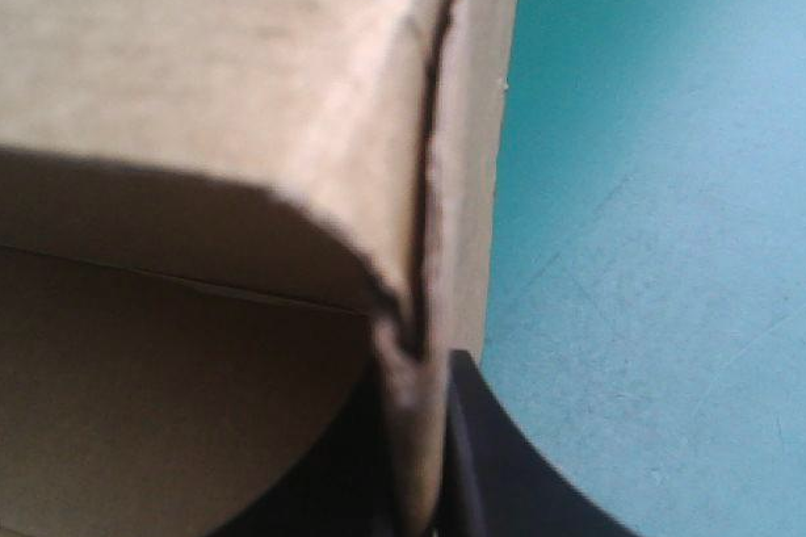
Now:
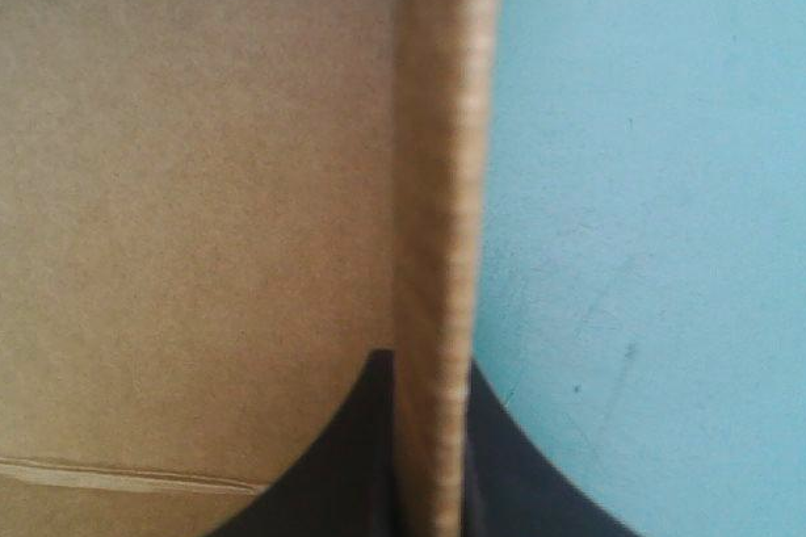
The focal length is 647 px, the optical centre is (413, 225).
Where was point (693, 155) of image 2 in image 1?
out of view
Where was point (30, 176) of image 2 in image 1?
out of view
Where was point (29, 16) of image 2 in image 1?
out of view
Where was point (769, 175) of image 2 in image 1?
out of view
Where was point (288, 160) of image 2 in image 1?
out of view
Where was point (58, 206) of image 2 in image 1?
out of view
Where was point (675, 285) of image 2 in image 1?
out of view
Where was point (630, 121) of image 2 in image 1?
out of view
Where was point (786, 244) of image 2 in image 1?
out of view
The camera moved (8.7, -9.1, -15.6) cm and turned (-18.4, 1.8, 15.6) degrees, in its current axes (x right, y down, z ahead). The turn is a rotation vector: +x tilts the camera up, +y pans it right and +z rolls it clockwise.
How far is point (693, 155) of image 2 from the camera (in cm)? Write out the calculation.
In image 1: out of view, so can't triangulate
Depth ≈ 40.5 cm
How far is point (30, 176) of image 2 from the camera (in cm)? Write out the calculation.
In image 1: out of view, so can't triangulate
Depth ≈ 18.3 cm
